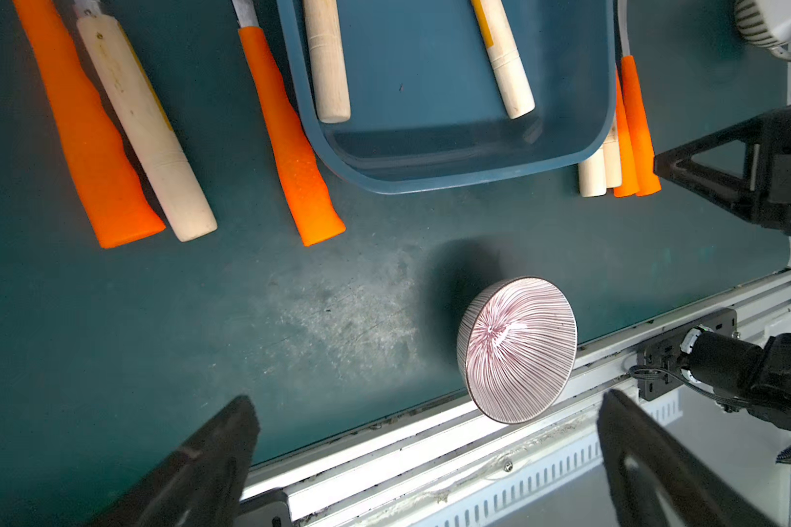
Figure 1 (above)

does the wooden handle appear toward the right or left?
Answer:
Left
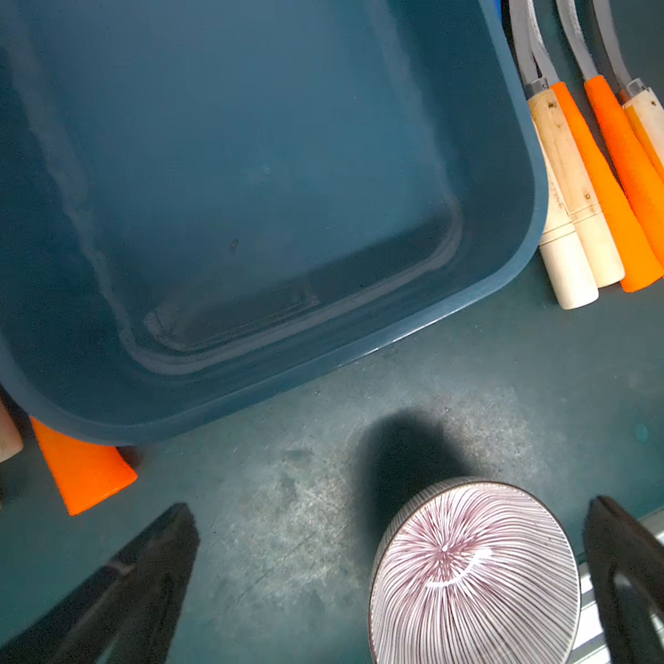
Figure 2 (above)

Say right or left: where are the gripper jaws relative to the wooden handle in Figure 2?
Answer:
Left
